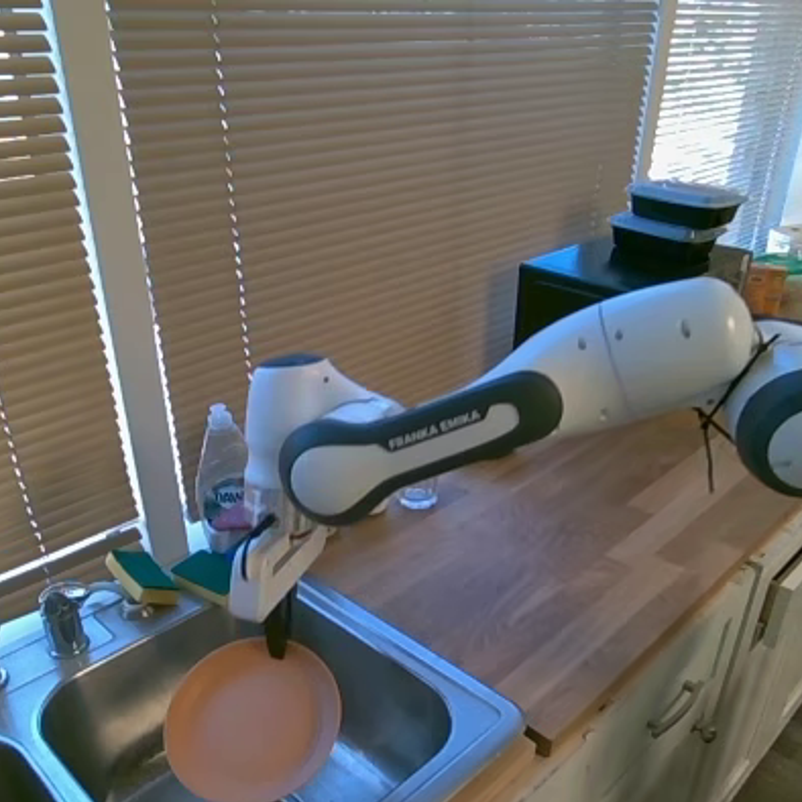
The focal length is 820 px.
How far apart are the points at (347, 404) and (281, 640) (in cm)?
29.7
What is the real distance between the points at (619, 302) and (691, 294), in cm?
5.9
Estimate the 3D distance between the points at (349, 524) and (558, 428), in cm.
20.7
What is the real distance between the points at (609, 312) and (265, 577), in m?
0.414
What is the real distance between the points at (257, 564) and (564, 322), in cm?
37.5
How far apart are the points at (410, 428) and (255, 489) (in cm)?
21.7
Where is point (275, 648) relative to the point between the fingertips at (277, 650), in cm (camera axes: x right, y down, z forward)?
-0.1, -0.4, -1.0
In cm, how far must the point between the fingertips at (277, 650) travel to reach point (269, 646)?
1.4
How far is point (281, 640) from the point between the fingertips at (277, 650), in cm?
2.6
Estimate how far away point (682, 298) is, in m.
0.688
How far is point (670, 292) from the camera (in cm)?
69.9
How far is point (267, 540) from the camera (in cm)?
84.9
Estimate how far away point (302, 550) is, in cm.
93.0
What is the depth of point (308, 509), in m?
0.752
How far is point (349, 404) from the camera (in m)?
0.824
